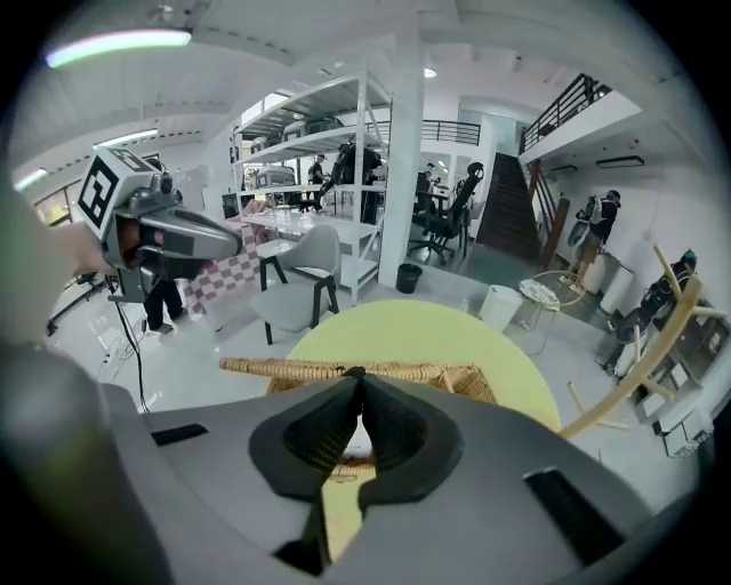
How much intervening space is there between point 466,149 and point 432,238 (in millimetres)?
5631

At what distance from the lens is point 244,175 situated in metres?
4.141

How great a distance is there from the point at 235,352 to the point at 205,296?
0.491 metres

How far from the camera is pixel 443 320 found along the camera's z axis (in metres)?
0.461

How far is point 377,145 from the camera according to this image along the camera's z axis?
1.315 m

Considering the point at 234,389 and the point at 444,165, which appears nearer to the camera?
the point at 234,389

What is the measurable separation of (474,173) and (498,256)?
5.002 feet

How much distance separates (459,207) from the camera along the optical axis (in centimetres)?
161.5

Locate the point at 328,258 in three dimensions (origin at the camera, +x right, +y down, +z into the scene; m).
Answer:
(-0.197, -0.183, 0.997)

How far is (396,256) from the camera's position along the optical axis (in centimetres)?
176.9

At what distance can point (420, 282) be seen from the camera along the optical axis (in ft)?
6.304

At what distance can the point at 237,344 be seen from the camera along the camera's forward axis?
1.159m

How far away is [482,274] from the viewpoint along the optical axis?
1.730 meters

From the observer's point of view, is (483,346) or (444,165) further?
(444,165)

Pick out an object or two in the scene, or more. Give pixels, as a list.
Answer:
- lid (287, 369)

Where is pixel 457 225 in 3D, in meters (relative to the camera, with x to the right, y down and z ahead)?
(1.037, -0.698, 1.677)

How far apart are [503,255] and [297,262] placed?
3.064 m

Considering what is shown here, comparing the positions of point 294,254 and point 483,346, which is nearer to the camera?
point 483,346
